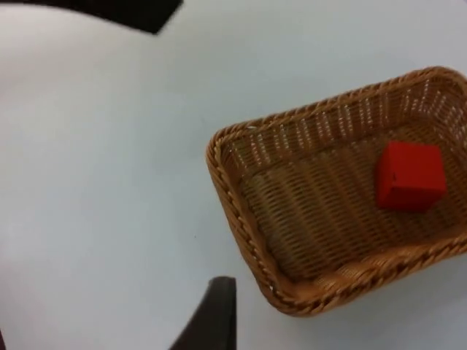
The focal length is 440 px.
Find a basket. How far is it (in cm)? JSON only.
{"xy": [292, 171], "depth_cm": 46.6}
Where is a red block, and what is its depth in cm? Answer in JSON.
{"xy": [411, 179], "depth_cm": 40.4}
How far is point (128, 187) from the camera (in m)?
0.467
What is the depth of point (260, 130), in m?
0.431
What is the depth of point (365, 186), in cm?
46.0
